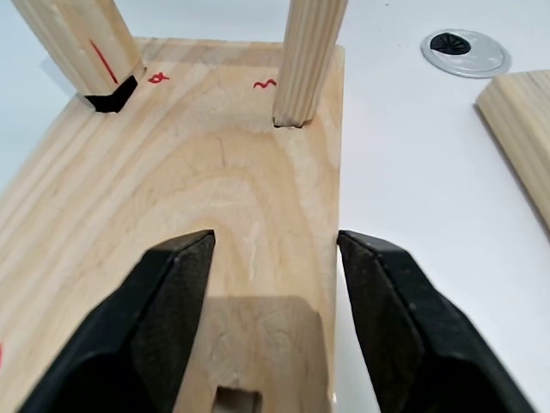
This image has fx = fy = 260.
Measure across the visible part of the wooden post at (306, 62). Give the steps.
Actual span: about 2.0 cm
Edge pixels: (282, 58), (328, 66)
Span in the image = sqrt((328 - 282)^2 + (66 - 58)^2) = 47 px
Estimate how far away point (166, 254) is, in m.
0.071
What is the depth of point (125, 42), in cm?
14.1
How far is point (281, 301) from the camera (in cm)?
9.6
